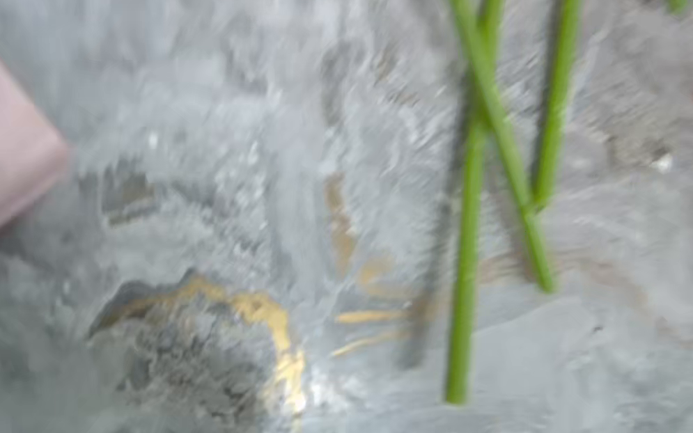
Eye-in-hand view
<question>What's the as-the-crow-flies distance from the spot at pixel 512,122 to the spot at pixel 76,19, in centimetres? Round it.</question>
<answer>Best guess: 12 centimetres.</answer>
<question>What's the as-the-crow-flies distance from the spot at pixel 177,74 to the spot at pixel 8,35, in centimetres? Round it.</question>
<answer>Best guess: 3 centimetres.</answer>
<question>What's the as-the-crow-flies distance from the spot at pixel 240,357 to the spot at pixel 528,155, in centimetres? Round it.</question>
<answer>Best guess: 11 centimetres.</answer>
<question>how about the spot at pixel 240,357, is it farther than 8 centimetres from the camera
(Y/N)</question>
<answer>Y</answer>
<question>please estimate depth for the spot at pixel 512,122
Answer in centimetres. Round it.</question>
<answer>It's 15 centimetres away.</answer>
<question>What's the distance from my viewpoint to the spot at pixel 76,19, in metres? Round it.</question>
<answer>The depth is 0.09 metres.</answer>
